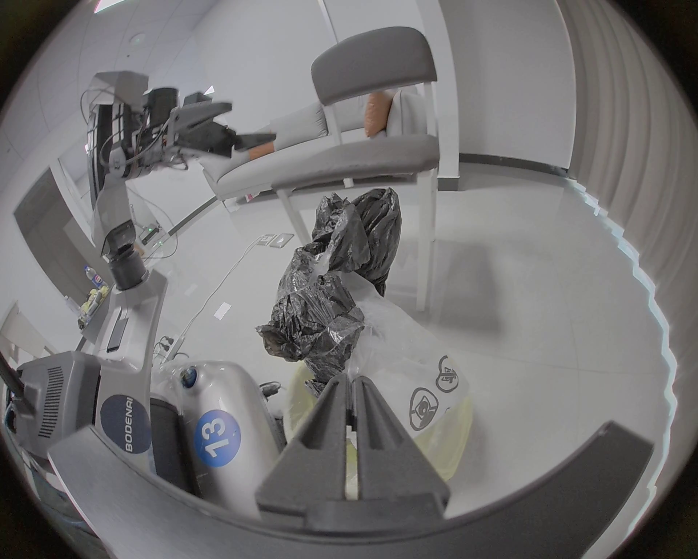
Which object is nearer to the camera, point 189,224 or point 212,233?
point 212,233

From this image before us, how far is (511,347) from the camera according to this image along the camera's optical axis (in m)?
0.406

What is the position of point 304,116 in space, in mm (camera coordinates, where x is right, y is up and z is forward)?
(-432, 1586, 1441)

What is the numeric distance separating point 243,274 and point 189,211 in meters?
3.224

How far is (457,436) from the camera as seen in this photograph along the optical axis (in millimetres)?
165

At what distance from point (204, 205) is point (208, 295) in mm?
3247

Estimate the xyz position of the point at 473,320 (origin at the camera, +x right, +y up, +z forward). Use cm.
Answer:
(37.7, -11.8, 49.9)

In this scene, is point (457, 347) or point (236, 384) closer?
point (236, 384)

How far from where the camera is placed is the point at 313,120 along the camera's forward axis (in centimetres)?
143.7

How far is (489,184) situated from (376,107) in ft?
3.005

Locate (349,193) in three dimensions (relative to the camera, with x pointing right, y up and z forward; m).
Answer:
(0.001, 0.185, 0.380)

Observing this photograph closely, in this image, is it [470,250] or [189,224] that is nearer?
[470,250]

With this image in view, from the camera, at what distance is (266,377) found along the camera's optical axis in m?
0.534

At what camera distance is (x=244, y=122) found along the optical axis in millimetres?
1829

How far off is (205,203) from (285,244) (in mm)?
3339

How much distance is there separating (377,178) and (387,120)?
960 millimetres

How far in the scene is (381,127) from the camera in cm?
91.5

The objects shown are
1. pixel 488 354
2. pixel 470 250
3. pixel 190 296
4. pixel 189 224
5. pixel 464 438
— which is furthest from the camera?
pixel 189 224

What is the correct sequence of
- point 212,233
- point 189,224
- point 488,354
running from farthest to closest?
point 189,224 → point 212,233 → point 488,354

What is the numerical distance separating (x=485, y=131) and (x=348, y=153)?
1711 mm

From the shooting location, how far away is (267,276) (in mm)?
898

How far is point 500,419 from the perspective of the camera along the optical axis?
0.304 m

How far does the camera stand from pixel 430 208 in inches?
12.97
